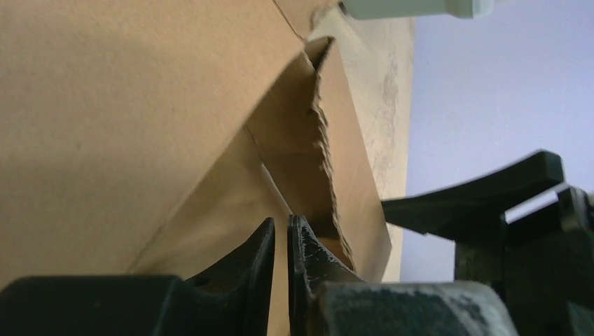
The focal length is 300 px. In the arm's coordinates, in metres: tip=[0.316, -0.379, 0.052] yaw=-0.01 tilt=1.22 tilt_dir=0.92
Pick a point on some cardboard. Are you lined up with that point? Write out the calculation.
Cardboard: pixel (180, 132)
Going straight down, the gripper lands at: (232, 214)
Offset right in the picture ≈ -0.074 m
Offset up in the picture ≈ 0.032 m
Picture right, in the arm's axes = (cos(yaw), sin(yaw)) = (cos(-0.01), sin(-0.01)) = (1.000, -0.010)
Picture up, in the arm's axes = (-sin(yaw), cos(yaw)) = (0.010, 1.000)
Move = offset right × picture right + offset up × picture up = -0.074 × (1.000, -0.010) + 0.032 × (0.010, 1.000) = (-0.074, 0.033) m
New position = tip + move = (0.316, -0.379) + (-0.074, 0.033) = (0.242, -0.346) m
Distance to move = √((-0.074)² + 0.033²) = 0.081 m
Lined up (within 0.02 m)? 0.081 ≥ 0.02, so no
